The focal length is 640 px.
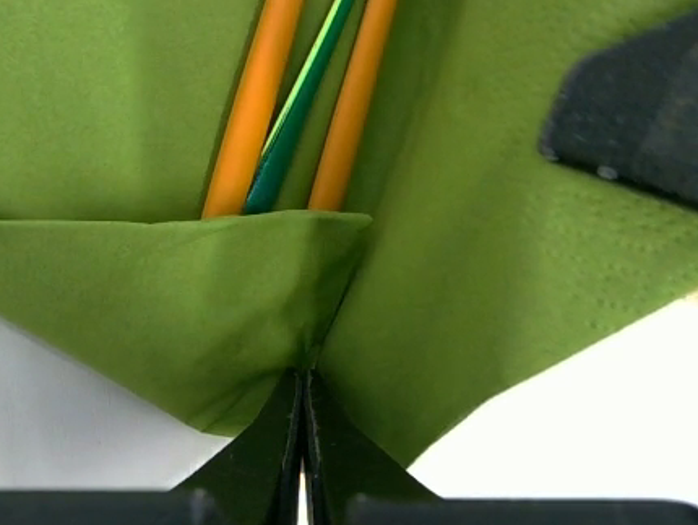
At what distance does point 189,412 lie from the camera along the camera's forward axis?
0.449 ft

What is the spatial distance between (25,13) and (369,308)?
84 millimetres

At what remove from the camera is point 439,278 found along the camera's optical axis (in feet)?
0.375

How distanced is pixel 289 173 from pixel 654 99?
8.0cm

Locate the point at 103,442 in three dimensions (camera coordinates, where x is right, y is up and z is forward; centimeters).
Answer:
(-5.1, -3.7, 12.6)

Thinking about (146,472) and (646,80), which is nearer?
(646,80)

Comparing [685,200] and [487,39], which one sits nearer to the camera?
[685,200]

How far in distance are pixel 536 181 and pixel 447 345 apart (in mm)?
33

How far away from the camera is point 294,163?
0.144 metres

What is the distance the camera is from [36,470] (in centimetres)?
11.9

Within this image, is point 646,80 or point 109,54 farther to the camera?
point 109,54

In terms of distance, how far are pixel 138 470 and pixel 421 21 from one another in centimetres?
11.6

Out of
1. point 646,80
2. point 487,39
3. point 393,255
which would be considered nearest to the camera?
point 646,80

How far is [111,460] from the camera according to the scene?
0.419ft

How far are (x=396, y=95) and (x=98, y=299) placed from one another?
0.263 feet

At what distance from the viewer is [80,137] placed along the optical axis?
11.8 centimetres

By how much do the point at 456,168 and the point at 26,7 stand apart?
80 mm

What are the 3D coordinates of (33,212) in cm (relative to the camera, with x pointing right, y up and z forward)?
(-5.8, 0.9, 11.4)

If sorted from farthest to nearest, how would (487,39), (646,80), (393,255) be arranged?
(393,255) → (487,39) → (646,80)

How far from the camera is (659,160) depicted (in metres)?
0.083

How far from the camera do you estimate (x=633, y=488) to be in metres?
0.266

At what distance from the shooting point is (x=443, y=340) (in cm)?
11.2

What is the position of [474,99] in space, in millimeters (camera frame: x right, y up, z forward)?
(21, 26, 108)
